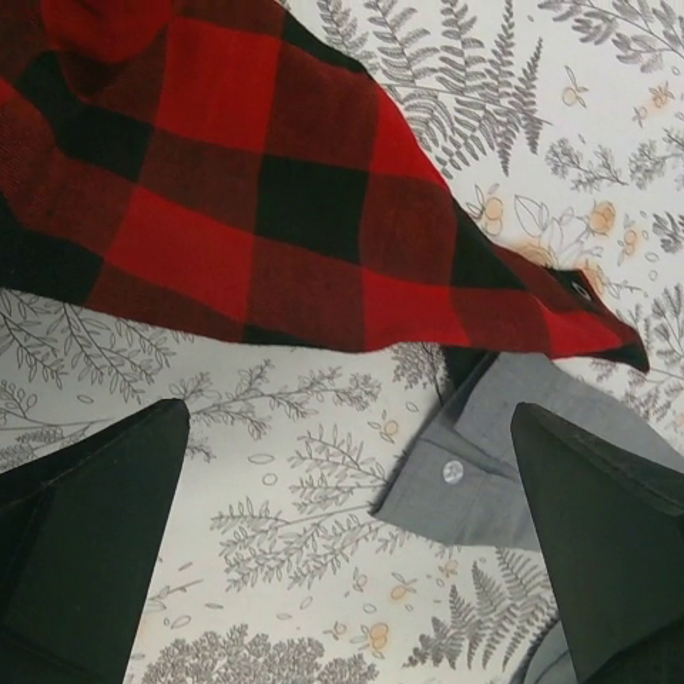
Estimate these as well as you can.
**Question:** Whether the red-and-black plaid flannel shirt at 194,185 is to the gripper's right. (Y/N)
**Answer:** N

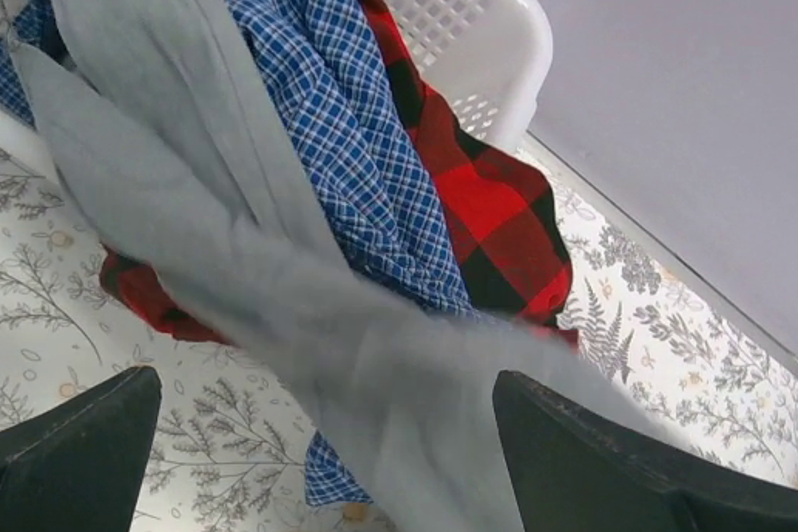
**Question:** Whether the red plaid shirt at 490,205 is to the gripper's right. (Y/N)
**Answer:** Y

